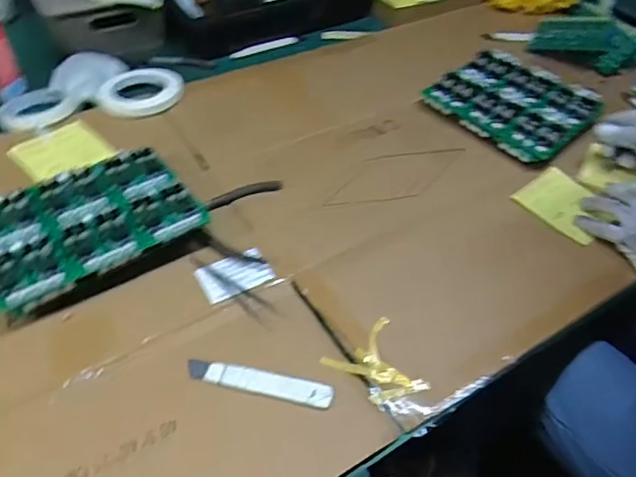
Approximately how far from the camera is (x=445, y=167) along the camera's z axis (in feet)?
2.33

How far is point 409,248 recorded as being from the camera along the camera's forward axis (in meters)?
0.62

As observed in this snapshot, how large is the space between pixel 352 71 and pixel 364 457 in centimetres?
57.9

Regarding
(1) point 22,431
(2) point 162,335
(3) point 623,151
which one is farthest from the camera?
(3) point 623,151

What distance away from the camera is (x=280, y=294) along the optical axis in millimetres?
561

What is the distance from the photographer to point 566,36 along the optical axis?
87.4cm

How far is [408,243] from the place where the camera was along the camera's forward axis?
0.63 meters

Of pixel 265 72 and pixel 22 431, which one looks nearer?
pixel 22 431

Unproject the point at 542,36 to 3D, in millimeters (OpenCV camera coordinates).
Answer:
(384, -345, 902)

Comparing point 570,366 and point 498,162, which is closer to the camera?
point 570,366

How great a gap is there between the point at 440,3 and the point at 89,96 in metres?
0.62

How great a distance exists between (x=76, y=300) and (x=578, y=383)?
1.788 ft

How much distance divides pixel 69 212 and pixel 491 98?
55.1 centimetres

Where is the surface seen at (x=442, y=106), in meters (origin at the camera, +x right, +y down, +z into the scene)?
(0.180, -0.191, 0.773)

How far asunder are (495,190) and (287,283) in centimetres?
30.0

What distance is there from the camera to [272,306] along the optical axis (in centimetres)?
55.3

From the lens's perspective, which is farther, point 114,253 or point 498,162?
point 498,162

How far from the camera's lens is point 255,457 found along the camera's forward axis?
44.4 centimetres

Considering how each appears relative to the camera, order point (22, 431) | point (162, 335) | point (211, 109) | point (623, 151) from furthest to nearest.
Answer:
point (211, 109) > point (623, 151) > point (162, 335) > point (22, 431)

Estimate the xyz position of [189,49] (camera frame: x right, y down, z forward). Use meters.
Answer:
(-0.214, -0.315, 0.918)

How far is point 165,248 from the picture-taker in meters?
0.59

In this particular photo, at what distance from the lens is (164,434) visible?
461mm

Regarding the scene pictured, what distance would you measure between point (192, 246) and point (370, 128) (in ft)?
1.01
